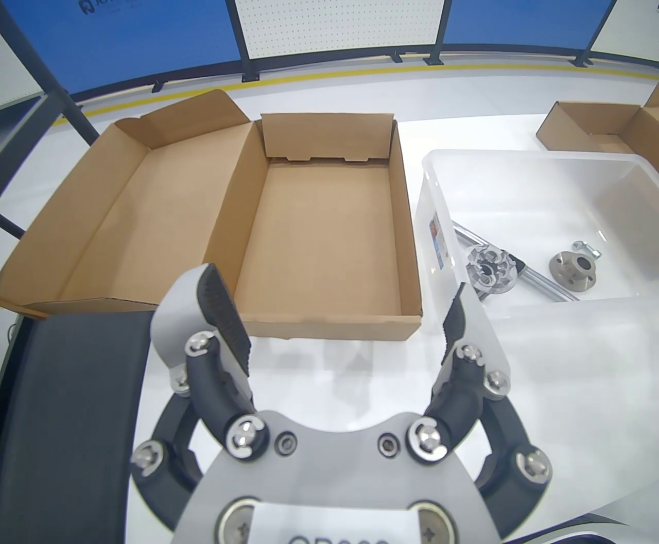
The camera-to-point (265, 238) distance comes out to 34.5 centimeters.
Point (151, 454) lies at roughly 6.8 centimeters from the camera.
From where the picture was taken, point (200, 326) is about 9.1 centimeters away.
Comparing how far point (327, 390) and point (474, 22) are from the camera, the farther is point (474, 22).
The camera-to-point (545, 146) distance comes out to 40.0 centimeters.
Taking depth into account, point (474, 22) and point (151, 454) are 212.1 centimeters apart.
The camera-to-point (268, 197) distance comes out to 37.9 centimeters.
